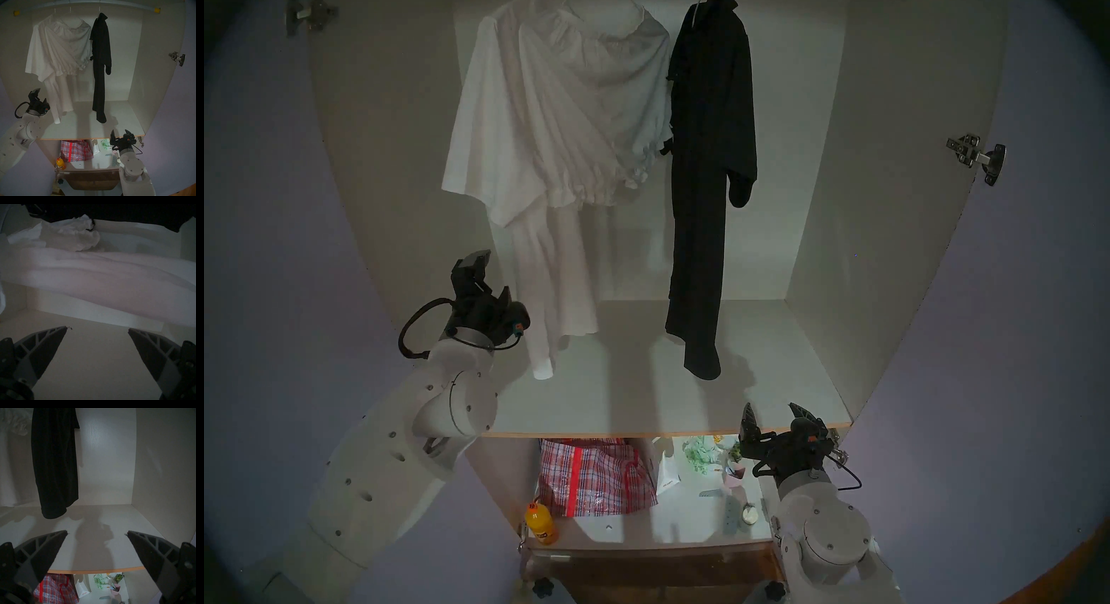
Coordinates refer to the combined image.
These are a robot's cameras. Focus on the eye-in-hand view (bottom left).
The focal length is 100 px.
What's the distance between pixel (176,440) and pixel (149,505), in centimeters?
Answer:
33.3 centimeters
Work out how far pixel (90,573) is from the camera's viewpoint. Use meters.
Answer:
0.272 meters
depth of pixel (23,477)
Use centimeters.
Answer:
64.3 centimeters
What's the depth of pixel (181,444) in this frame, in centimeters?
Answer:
25.9 centimeters
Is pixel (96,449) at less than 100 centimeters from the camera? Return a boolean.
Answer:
true
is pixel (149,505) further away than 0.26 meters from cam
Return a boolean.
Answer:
true
